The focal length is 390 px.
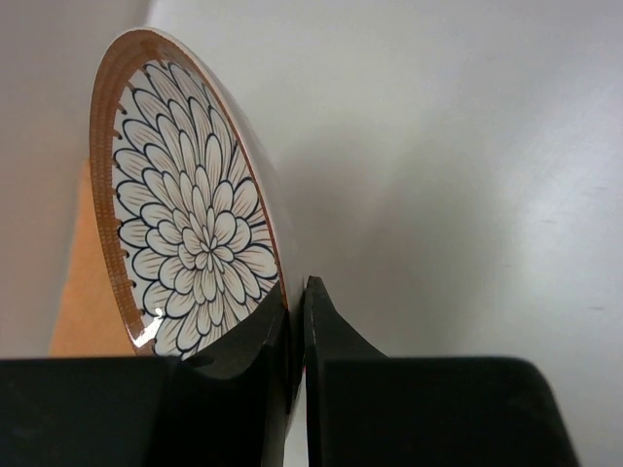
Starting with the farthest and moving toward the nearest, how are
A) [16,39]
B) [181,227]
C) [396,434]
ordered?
[16,39], [181,227], [396,434]

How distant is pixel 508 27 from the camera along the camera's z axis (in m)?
0.19

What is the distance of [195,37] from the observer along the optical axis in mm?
397

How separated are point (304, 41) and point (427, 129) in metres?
0.13

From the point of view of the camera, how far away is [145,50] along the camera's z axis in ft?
0.56

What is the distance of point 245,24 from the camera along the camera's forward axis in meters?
0.34

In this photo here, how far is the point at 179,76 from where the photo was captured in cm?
17.1

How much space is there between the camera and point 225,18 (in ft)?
1.19

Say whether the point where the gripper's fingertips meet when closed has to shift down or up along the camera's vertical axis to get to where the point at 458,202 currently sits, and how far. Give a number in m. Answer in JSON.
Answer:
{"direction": "up", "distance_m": 0.037}

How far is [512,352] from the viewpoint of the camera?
0.19 m

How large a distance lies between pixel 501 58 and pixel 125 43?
0.18 meters

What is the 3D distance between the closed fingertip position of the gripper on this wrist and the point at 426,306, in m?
0.10

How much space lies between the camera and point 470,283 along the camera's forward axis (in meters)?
0.20

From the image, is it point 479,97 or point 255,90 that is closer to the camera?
point 479,97

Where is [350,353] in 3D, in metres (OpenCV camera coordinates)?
(0.007, 0.023, 0.077)

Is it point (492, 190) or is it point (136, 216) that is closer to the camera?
point (492, 190)

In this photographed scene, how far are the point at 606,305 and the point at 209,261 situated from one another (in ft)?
0.62

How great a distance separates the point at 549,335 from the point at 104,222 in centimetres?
25.7

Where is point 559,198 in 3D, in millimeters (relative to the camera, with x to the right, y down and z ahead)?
(114, -17, 176)

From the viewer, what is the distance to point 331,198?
26.7 centimetres

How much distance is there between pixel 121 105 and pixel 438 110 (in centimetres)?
17.4

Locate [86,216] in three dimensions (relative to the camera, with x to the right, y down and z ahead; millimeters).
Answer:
(-317, -28, 531)

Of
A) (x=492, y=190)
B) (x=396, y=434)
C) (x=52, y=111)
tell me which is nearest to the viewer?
(x=396, y=434)

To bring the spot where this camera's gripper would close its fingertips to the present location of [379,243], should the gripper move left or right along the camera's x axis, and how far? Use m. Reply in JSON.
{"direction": "right", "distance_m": 0.046}

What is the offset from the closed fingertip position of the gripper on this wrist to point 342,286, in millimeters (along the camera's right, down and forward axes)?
(24, 14, 108)

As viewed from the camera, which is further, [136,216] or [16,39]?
[16,39]

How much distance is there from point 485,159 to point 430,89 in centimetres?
5.4
